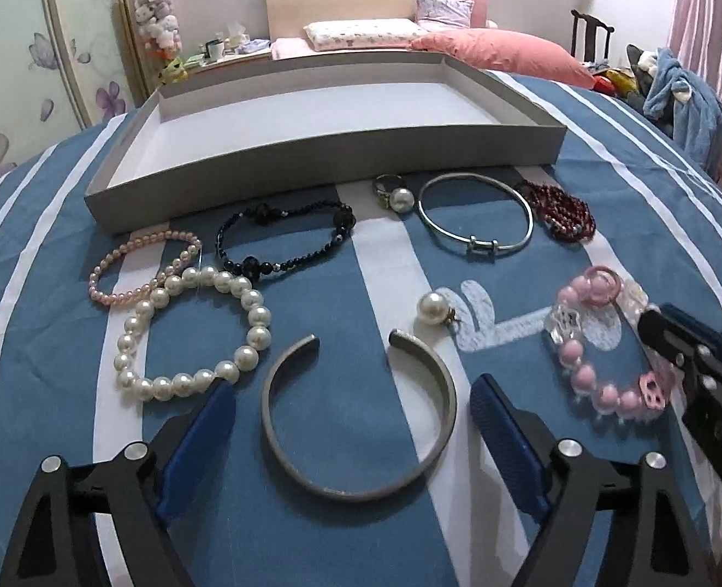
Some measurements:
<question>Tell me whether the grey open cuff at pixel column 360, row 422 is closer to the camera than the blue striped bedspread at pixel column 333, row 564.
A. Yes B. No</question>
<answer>B</answer>
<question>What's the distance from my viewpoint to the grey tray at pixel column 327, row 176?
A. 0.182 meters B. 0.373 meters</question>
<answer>A</answer>
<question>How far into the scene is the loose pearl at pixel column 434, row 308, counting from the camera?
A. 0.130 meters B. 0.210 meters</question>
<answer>A</answer>
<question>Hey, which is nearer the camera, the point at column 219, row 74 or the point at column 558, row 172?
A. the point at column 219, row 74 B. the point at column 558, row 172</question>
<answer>B</answer>
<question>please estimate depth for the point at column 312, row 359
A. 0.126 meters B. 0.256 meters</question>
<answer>A</answer>
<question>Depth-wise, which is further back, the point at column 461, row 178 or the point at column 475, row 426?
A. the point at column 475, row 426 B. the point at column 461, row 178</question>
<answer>B</answer>
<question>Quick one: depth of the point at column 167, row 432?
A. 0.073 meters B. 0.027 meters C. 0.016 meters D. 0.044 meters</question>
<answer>A</answer>
